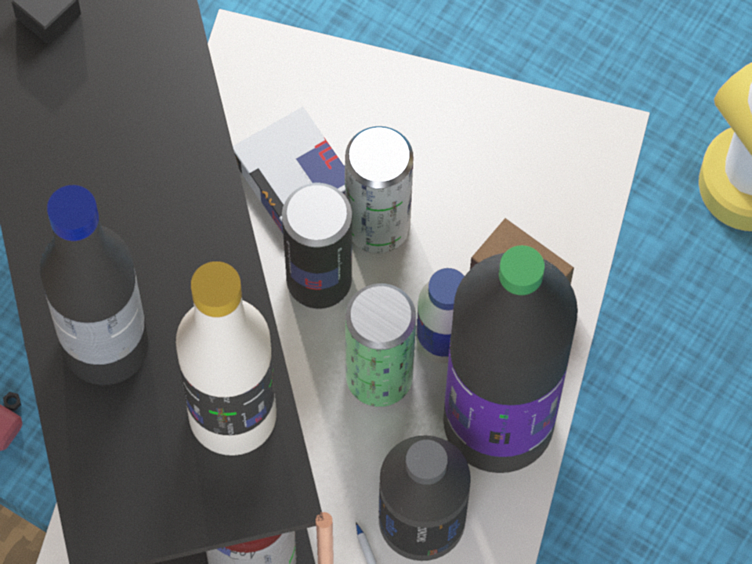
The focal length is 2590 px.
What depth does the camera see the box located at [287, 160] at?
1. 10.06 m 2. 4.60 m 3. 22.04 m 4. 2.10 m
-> 4.
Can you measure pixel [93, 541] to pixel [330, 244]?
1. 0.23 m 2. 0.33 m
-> 2.
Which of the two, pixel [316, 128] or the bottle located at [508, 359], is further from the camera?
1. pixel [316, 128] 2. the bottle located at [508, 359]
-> 1.
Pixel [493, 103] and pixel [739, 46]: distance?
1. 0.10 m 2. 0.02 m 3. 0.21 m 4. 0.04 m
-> 3.
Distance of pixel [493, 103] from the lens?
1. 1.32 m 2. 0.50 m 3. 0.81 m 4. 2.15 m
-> 4.
